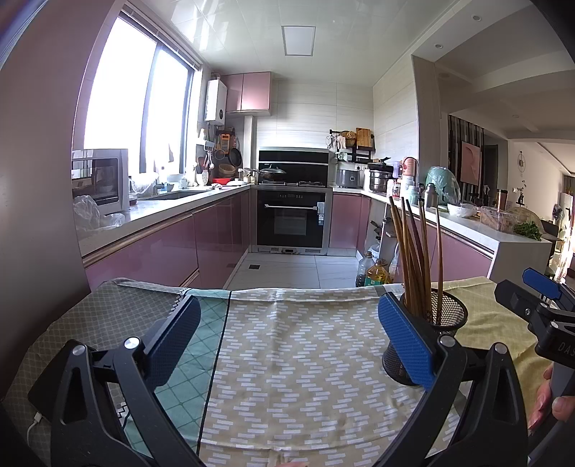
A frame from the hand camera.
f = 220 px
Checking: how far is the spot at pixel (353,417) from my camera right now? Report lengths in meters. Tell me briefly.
Along the camera's viewing axis, the spot at pixel (353,417) is 0.16 metres out.
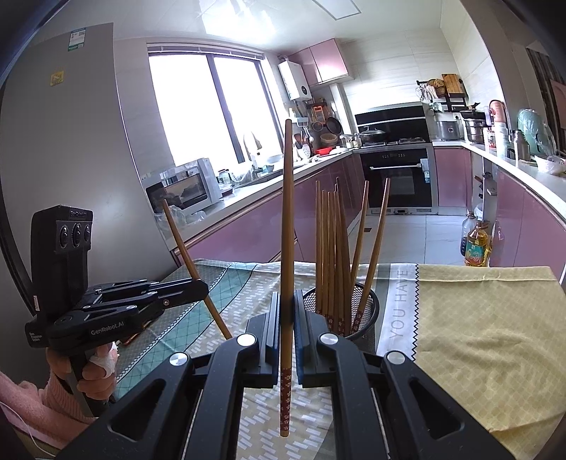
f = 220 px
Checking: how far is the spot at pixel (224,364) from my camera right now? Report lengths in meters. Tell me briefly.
Along the camera's viewing axis, the spot at pixel (224,364) is 0.06 metres out.
